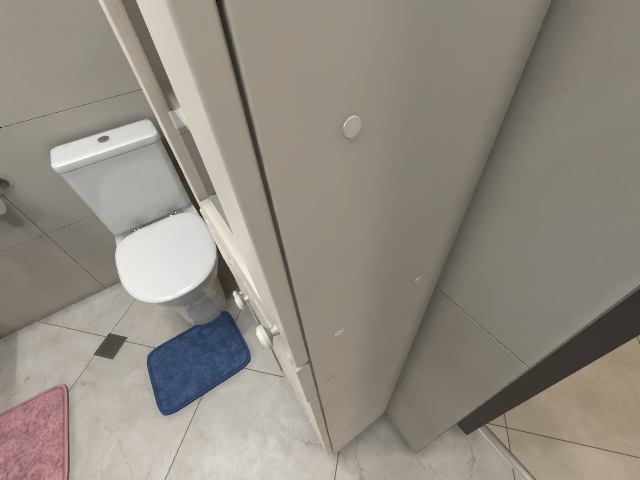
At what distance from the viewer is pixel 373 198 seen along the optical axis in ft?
0.788

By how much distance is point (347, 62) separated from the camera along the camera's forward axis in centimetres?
15.3

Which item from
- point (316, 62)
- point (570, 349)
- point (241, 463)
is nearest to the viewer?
point (316, 62)

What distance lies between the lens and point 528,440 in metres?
1.080

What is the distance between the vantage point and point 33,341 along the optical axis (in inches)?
58.11

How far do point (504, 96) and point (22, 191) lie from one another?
1.648m

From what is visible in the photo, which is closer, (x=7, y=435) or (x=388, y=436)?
(x=388, y=436)

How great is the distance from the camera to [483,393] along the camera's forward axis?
529 millimetres

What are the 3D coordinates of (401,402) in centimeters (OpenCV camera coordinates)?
(25.9, 51.7, 94.2)

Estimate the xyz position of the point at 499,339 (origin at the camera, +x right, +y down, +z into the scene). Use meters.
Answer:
(0.261, 0.145, 0.430)

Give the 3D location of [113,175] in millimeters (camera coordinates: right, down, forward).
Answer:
(-820, -256, 1174)

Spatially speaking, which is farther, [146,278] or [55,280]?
[55,280]

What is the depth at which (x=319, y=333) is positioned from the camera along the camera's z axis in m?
0.343

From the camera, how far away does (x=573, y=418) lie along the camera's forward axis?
1.115 metres

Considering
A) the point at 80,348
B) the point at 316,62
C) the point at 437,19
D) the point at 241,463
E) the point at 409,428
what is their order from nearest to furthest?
1. the point at 316,62
2. the point at 437,19
3. the point at 409,428
4. the point at 241,463
5. the point at 80,348

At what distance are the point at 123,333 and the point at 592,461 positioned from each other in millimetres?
1999

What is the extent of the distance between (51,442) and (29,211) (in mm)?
936

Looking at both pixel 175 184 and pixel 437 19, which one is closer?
pixel 437 19

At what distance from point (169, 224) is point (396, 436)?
126.2cm

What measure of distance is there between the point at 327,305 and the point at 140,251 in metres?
1.162

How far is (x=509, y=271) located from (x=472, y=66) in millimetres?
253

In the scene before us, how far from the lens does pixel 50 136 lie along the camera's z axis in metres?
1.137

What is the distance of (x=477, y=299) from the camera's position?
43.1 centimetres
